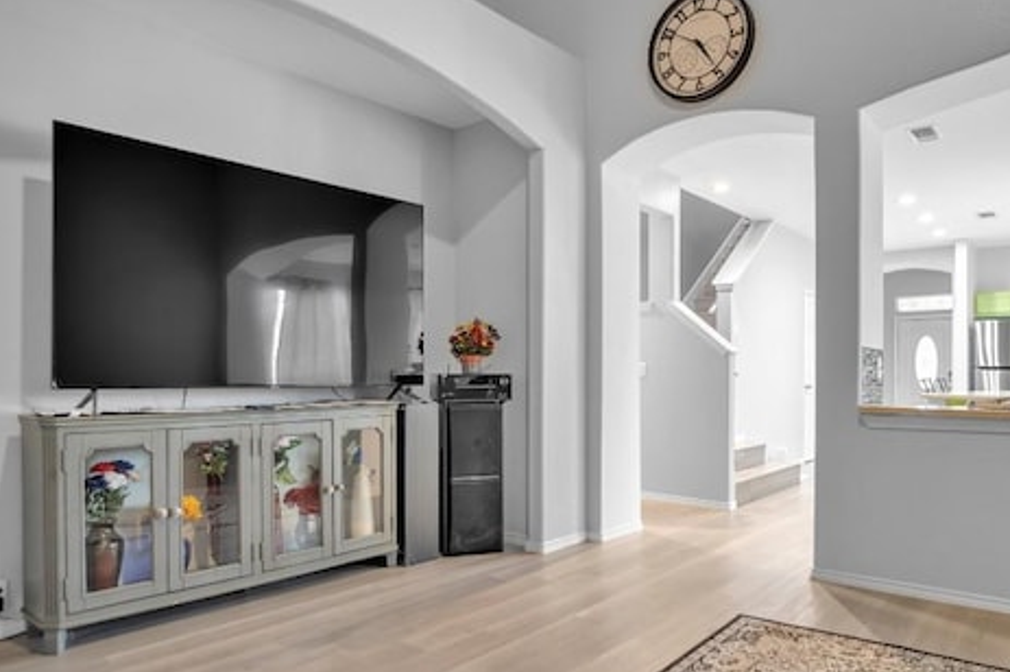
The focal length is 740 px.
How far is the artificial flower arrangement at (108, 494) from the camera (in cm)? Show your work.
Edges: (110, 459), (110, 521)
Real size ≈ 24.1 cm
Size in the image = 521 − 459 = 62 px
Depth = focal length × real size / size in the image = 740 × 24.1 / 62 = 287.6 cm
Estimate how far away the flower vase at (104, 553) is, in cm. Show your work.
Edges: (103, 521), (103, 591)
Real size ≈ 27.0 cm
Size in the image = 591 − 521 = 70 px
Depth = focal length × real size / size in the image = 740 × 27.0 / 70 = 285.4 cm
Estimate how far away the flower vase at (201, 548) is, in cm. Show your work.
Edges: (200, 518), (205, 570)
Real size ≈ 22.5 cm
Size in the image = √((205 − 200)² + (570 − 518)²) = 52 px
Depth = focal length × real size / size in the image = 740 × 22.5 / 52 = 320.2 cm
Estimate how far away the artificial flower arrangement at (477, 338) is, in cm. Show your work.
Edges: (448, 338), (500, 338)
Real size ≈ 30.4 cm
Size in the image = 500 − 448 = 52 px
Depth = focal length × real size / size in the image = 740 × 30.4 / 52 = 432.6 cm
